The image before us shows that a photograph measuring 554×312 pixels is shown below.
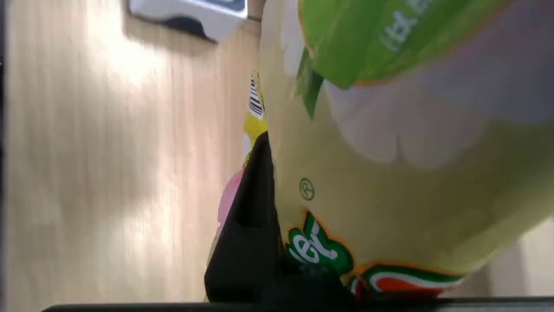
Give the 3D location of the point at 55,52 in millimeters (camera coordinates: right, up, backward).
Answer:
(-190, 87, -238)

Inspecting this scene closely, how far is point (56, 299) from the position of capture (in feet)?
0.748

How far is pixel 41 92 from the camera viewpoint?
0.230 metres

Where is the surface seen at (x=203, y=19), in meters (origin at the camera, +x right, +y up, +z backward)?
(-0.084, 0.152, -0.319)

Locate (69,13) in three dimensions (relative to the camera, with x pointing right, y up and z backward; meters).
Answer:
(-0.185, 0.124, -0.247)

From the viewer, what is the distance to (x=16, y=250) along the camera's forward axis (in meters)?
0.216

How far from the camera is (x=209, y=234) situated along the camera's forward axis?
327 mm

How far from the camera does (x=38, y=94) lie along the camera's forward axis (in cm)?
22.9

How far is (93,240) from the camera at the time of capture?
0.818 ft

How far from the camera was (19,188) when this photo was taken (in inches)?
8.59

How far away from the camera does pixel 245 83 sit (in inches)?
15.07

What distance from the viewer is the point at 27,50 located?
226 mm
